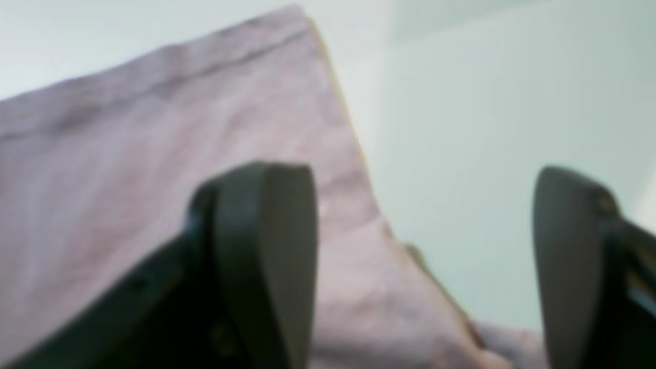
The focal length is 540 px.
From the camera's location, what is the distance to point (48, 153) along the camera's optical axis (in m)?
0.23

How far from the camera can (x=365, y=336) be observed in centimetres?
16.7

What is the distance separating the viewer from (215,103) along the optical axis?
0.23 meters

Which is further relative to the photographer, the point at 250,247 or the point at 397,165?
the point at 397,165

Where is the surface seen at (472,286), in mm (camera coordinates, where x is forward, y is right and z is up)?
(193, 54, -38)

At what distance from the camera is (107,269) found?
8.11 inches

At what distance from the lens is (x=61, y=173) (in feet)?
0.74

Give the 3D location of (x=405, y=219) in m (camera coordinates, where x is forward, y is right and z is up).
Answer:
(0.206, 0.030, -0.014)

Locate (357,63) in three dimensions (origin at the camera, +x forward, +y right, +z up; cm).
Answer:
(23.5, 1.4, 5.0)

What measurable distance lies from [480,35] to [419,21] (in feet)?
0.09

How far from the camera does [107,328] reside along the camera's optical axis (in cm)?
7.3

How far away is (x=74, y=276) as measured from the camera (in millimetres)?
206

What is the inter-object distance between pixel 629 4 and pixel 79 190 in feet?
0.80

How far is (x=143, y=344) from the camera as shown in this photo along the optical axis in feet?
0.24

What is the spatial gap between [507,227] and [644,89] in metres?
0.09

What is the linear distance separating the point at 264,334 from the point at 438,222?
5.13 inches

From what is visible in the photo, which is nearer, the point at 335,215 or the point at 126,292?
the point at 126,292

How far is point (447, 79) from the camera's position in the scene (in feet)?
0.75

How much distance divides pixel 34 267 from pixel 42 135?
0.05 metres

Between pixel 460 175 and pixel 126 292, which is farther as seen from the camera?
pixel 460 175

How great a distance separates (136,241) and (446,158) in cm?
12.0
